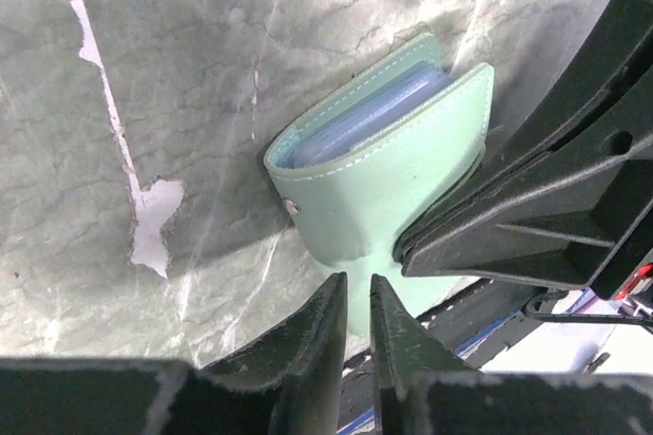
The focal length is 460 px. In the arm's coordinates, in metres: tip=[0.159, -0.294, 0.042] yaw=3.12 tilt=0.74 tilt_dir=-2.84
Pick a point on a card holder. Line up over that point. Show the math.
Card holder: pixel (357, 196)
Where the gripper would land: (325, 254)
Error right in the picture ≈ 0.006 m
Error up in the picture ≈ 0.027 m
Picture right, in the arm's axes = (cos(yaw), sin(yaw)) = (cos(3.12), sin(3.12)) = (-1.000, 0.022)
Picture up, in the arm's axes = (-sin(yaw), cos(yaw)) = (-0.022, -1.000)
Move = error right · picture right + error up · picture up = 0.006 · (-1.000, 0.022) + 0.027 · (-0.022, -1.000) = (-0.007, -0.027) m
Target = tip + move = (0.159, -0.294) + (-0.007, -0.027) = (0.152, -0.321) m
Length of the move = √((-0.007)² + (-0.027)²) = 0.028 m
Lined up to begin with (within 0.02 m)? 0.028 ≥ 0.02, so no
